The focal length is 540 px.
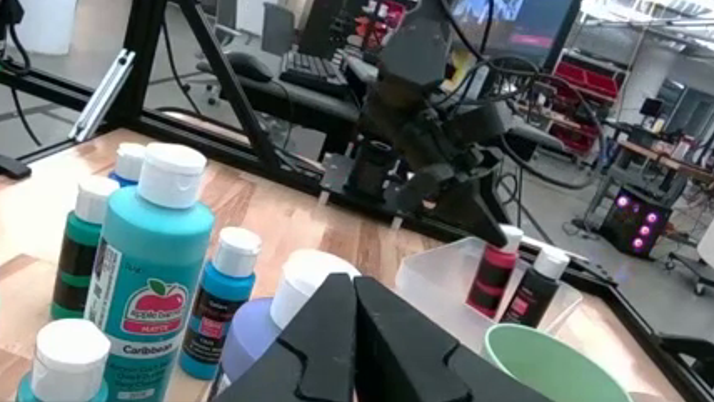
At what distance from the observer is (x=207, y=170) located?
0.706m

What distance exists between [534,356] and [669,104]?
5.022 meters

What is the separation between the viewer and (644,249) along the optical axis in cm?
431.6

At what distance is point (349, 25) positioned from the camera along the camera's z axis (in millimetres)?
3808

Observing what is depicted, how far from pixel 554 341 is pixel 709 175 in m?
4.531

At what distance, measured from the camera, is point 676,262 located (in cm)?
453.4

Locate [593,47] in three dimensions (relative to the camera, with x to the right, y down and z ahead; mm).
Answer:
(2013, -1320, 4873)

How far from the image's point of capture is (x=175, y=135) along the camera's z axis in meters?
0.754

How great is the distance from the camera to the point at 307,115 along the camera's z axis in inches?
42.49

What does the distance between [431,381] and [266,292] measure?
429mm

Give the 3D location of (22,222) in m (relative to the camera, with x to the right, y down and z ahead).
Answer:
(-0.284, 0.018, 0.434)

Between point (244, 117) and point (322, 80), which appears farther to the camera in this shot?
point (322, 80)

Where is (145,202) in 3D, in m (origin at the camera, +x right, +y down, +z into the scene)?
(-0.094, 0.001, 0.233)

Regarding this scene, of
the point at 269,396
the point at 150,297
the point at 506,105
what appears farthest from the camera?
the point at 506,105

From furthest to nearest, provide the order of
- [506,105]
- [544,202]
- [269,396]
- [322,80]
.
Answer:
1. [544,202]
2. [322,80]
3. [506,105]
4. [269,396]

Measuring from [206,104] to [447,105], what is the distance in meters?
0.476

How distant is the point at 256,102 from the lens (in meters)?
1.074

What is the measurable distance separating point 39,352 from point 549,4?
100.2 centimetres

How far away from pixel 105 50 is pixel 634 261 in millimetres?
4222

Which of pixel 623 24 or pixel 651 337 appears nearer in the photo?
pixel 651 337

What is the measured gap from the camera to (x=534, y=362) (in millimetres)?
346

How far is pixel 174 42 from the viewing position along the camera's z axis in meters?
0.858

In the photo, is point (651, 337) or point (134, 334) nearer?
point (134, 334)
